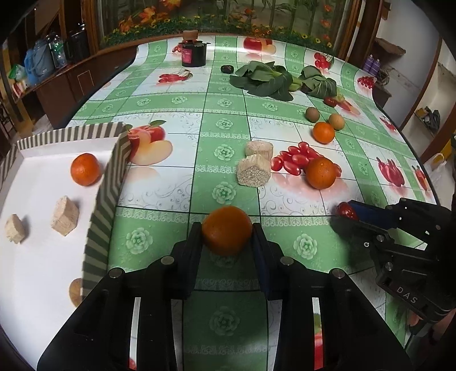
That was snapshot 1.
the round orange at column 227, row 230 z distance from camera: 104 millimeters
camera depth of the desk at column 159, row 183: 152 millimeters
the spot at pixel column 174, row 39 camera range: 348 millimeters
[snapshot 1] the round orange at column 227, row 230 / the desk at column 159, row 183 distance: 83 millimeters
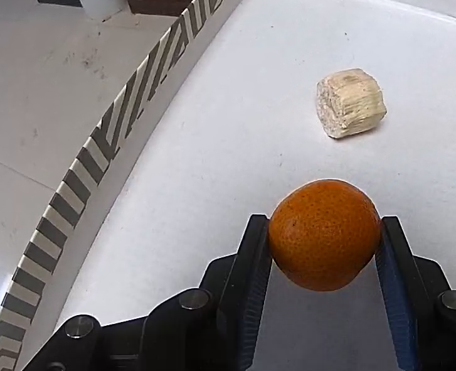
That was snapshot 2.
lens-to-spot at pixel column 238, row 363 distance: 75 millimeters
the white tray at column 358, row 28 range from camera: 208 millimeters
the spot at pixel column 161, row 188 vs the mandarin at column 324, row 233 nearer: the mandarin at column 324, row 233
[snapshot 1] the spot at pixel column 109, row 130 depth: 144 millimeters
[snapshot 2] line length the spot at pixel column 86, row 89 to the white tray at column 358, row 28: 1394 millimeters
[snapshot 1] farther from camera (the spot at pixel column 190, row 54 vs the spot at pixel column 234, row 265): the spot at pixel column 190, row 54
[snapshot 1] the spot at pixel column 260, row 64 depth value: 253 millimeters
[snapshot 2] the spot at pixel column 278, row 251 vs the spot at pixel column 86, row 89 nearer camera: the spot at pixel column 278, row 251
